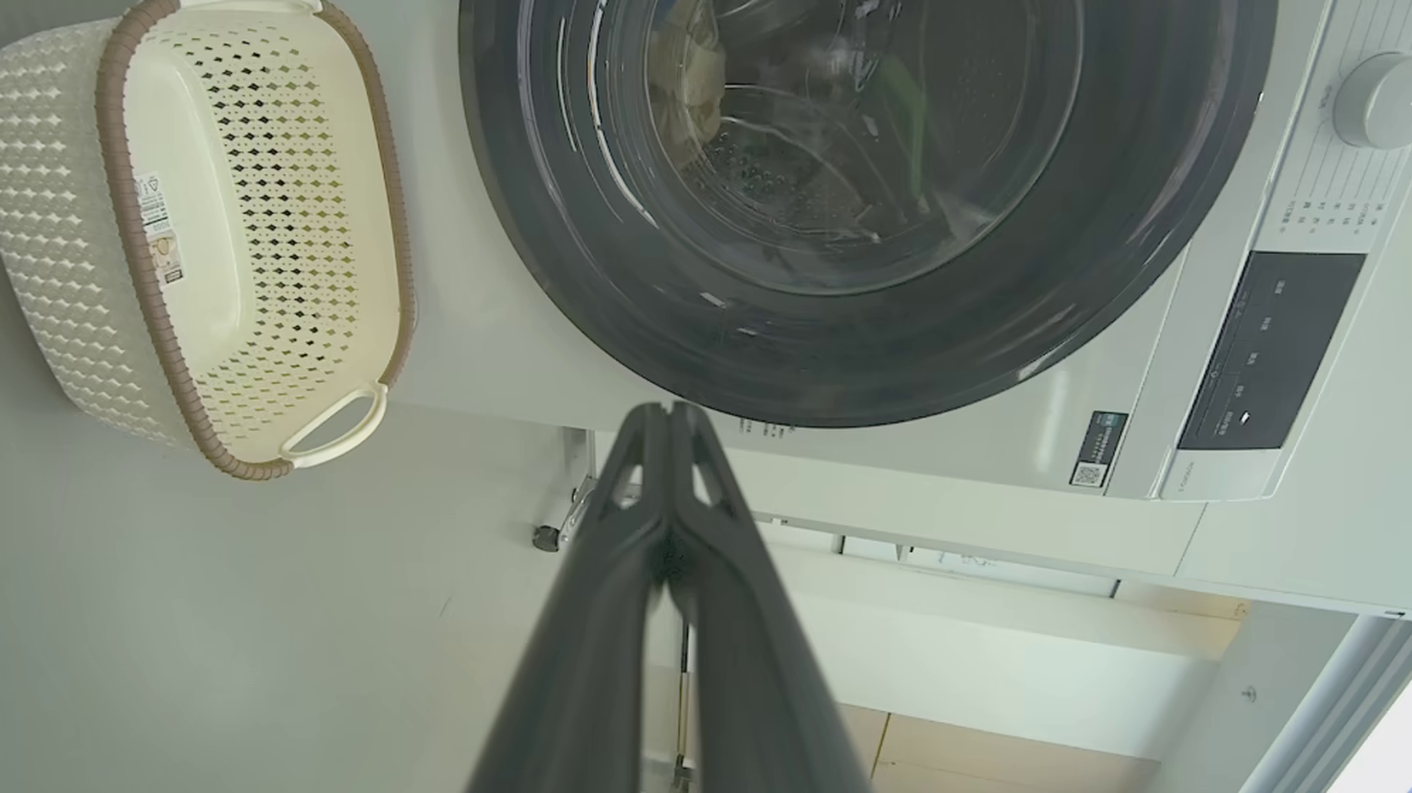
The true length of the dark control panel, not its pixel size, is 5.7 inches.
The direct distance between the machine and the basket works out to 10.7 inches.
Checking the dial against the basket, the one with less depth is the basket.
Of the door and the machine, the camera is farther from the machine.
